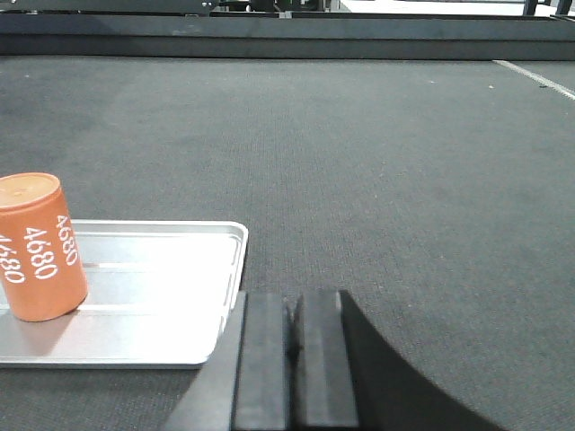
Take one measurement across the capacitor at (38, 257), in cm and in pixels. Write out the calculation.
Physical size: about 9.3 cm
Opposite edges: (16, 174), (54, 318)
Apparent size = sqrt((54 - 16)^2 + (318 - 174)^2) = 149 px
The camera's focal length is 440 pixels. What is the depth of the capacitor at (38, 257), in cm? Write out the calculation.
Depth = focal length * physical size / apparent size = 440 * 9.3 / 149 = 27.5 cm
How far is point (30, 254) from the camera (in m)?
0.261
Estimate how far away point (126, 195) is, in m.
0.428
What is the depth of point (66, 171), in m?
0.468
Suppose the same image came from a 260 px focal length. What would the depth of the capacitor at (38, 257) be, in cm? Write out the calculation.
Depth = focal length * physical size / apparent size = 260 * 9.3 / 149 = 16.2 cm
